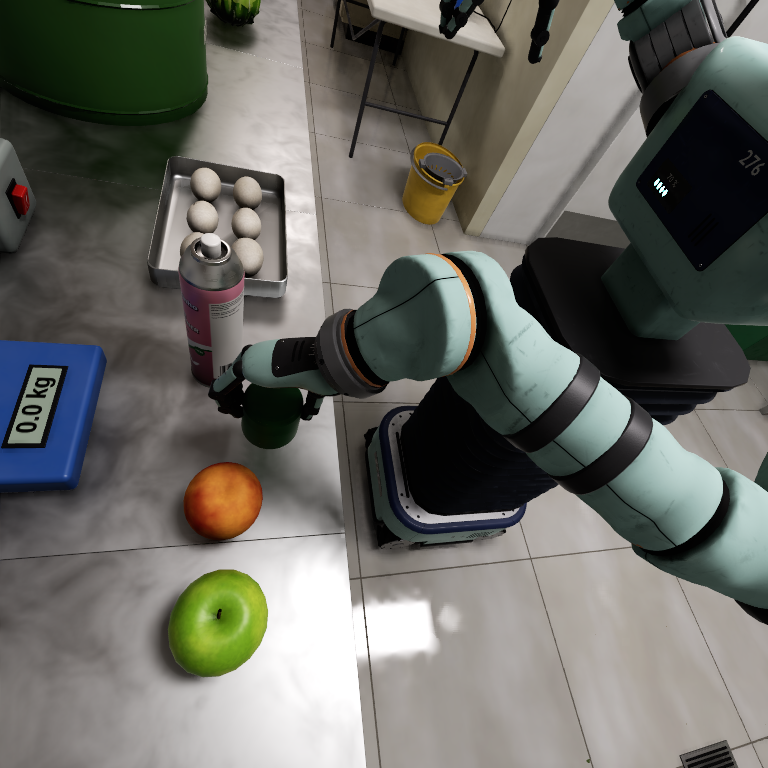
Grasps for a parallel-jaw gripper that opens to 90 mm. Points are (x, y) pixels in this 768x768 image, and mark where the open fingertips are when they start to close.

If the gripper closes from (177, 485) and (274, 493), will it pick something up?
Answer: Yes

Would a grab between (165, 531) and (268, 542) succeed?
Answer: No

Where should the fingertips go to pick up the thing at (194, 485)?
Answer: [[171, 510], [272, 496]]

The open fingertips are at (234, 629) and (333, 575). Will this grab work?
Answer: No

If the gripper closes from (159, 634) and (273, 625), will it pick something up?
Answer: Yes

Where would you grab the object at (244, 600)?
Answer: [[157, 651], [274, 593]]

